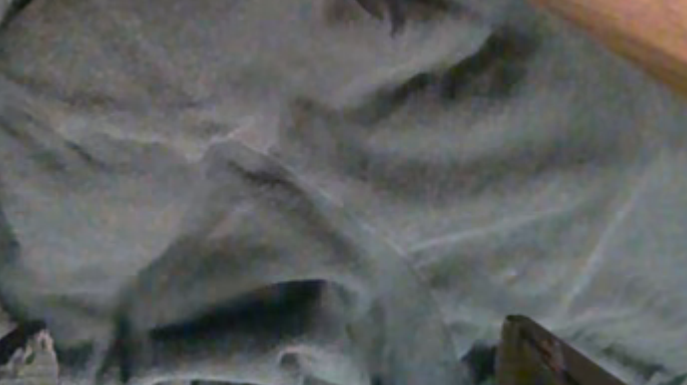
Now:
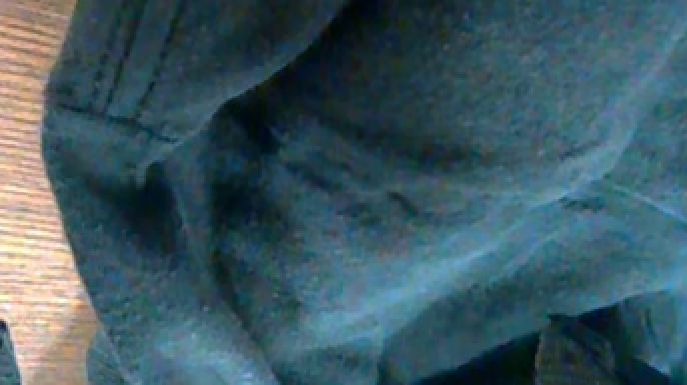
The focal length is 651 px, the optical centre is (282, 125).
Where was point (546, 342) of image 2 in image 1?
on the gripper
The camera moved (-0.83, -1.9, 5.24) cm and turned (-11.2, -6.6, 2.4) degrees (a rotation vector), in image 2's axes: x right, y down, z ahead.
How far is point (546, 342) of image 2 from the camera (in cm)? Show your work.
In image 1: it moves with the camera, so can't triangulate
Depth by eye ≈ 9.4 cm
